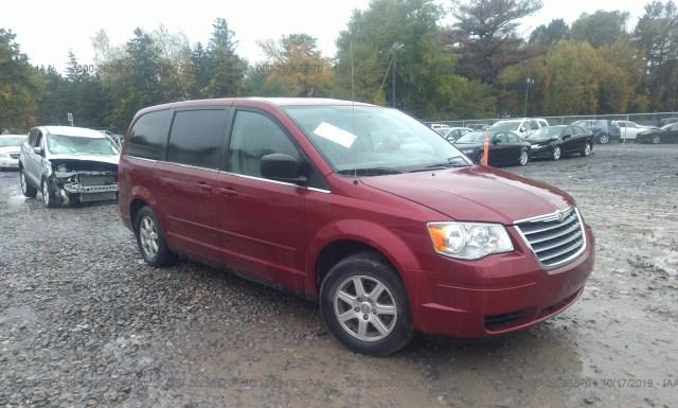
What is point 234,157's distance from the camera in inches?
174

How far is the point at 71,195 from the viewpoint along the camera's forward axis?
1059cm

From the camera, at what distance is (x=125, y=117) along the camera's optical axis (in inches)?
1976

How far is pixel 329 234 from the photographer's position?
3557 millimetres

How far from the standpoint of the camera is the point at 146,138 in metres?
5.77

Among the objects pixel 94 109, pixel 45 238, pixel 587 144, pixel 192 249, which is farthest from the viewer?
pixel 94 109

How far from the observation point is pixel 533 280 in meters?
3.10

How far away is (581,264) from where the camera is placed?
3.44m

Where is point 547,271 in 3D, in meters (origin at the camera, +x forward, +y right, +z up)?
(3.16, 1.30, -0.42)

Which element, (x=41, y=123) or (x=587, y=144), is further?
(x=41, y=123)

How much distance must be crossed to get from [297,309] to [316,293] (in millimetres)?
654

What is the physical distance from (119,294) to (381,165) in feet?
9.63

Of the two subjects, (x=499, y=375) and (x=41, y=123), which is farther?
(x=41, y=123)

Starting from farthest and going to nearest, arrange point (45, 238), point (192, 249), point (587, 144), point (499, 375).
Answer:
point (587, 144) > point (45, 238) > point (192, 249) > point (499, 375)

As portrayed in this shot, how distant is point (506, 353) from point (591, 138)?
71.0ft

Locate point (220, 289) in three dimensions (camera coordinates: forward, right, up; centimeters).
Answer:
(501, -117, -85)

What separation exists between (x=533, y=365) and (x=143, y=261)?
4.59m

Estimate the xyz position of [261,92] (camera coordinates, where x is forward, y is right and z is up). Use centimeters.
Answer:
(4566, -705, 1007)

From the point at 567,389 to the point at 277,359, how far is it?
190 cm

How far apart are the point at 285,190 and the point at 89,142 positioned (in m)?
9.69

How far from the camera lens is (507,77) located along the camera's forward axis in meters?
62.5

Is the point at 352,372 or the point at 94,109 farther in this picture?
the point at 94,109

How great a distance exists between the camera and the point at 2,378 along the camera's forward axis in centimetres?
332
